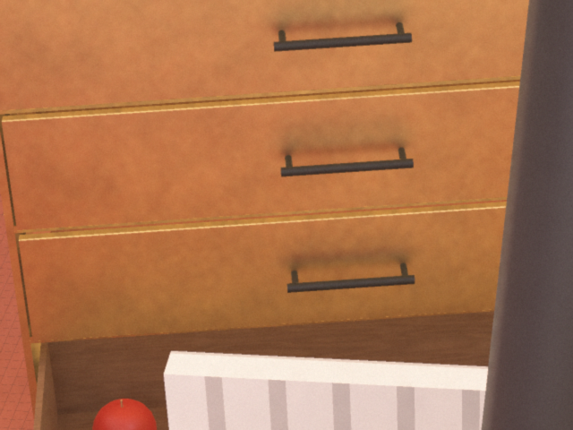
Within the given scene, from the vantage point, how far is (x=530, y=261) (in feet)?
2.17

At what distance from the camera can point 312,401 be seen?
1012 mm

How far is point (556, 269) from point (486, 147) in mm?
1575

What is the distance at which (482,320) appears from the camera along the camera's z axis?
7.938ft

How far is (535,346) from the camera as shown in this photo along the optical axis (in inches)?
26.58

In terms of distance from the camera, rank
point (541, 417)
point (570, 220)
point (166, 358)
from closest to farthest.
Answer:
1. point (570, 220)
2. point (541, 417)
3. point (166, 358)

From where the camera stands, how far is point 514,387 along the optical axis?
2.278 feet

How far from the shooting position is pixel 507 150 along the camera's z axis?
2223mm

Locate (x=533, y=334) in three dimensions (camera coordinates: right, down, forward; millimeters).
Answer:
(85, 41, 674)

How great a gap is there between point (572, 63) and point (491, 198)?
5.475ft

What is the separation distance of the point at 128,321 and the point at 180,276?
0.09 metres

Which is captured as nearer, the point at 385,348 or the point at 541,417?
the point at 541,417

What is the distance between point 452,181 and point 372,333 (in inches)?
10.68

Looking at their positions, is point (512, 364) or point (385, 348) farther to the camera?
point (385, 348)

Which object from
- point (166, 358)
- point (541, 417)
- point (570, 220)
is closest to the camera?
point (570, 220)

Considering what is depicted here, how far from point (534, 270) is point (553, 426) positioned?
6.3 centimetres

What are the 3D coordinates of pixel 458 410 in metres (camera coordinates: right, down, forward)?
(0.088, 0.100, 1.002)

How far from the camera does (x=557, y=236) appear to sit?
25.45 inches

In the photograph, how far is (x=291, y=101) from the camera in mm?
2175

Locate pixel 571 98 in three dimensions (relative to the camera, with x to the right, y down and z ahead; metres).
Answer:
(0.090, -0.037, 0.616)

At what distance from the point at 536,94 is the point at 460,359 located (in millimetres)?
1838

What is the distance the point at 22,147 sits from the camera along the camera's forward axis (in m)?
2.19
